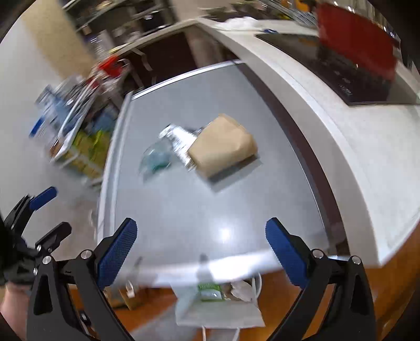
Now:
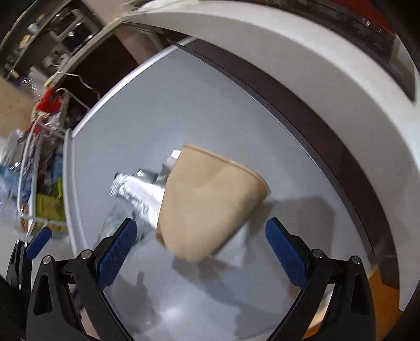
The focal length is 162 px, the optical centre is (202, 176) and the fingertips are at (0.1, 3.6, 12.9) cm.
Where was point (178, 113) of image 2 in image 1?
[219, 104]
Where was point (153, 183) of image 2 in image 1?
[191, 133]
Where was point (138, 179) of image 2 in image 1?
[183, 129]
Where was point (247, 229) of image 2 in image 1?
[239, 173]
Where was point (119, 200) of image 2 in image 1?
[164, 140]
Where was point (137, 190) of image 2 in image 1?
[180, 135]
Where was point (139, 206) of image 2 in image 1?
[177, 145]
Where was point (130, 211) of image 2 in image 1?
[169, 147]
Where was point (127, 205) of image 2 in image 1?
[168, 143]
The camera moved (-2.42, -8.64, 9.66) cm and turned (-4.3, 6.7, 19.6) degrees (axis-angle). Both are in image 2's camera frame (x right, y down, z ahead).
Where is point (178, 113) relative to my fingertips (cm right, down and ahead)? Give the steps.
In image 1: (219, 104)
Lens distortion: too large to triangulate
Depth by eye ≈ 21.3 cm
Right of the camera ≈ -3.3 cm
Down from the camera ≈ -8.9 cm
From the fingertips = (right, down, depth) - fingertips = (-3.3, -8.9, 21.3) - (0.1, 3.6, 12.9) = (-3.4, -12.5, 8.4) cm
Is that point where the fingertips would close? no
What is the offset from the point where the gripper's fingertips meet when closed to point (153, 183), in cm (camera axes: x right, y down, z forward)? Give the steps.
In image 1: (191, 133)
Lens distortion: small
Without the rotation = (191, 133) rotated by (4.3, -6.7, -19.6) degrees = (155, 129)
Disparity in y = 129 - 183 = -54 px
Pixels from centre = 129 - 176 = -47 px
Depth = (focal length · move down - pixels from centre · move ahead) / disparity = (162 · (-8.64) - (-47) · 9.66) / (-54) = (-1399.68 - (-454.02)) / (-54) = -945.66 / (-54) = 17.5 cm
Right of the camera = (x - centre x) · depth / focal length = (153 - 202) · 17.5 / 162 = -5.3 cm
Down from the camera = (y - centre y) · depth / focal length = (183 - 176) · 17.5 / 162 = 0.8 cm
From the fingertips = (right, down, depth) - fingertips = (-5.3, 0.8, 17.5) - (0.1, 3.6, 12.9) = (-5.4, -2.8, 4.6) cm
Is that point where the fingertips would close? no
